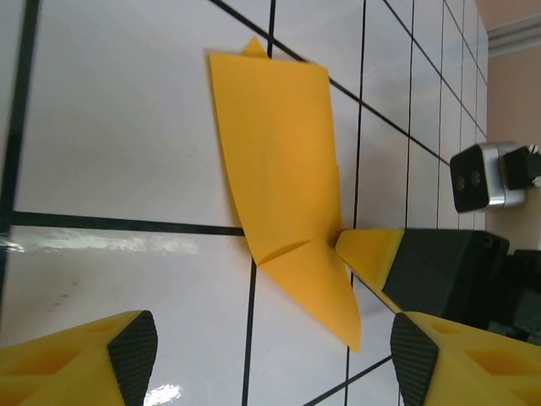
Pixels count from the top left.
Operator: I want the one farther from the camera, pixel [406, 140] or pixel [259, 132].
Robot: Pixel [406, 140].
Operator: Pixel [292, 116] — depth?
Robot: About 18.4 cm.
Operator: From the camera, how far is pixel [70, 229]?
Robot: About 10.3 cm.
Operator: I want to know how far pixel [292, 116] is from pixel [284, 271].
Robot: About 8.5 cm.
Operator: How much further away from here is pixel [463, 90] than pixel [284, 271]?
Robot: About 30.6 cm.
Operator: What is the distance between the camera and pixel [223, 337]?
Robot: About 14.9 cm.
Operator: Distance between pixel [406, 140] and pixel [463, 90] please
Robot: About 25.5 cm.
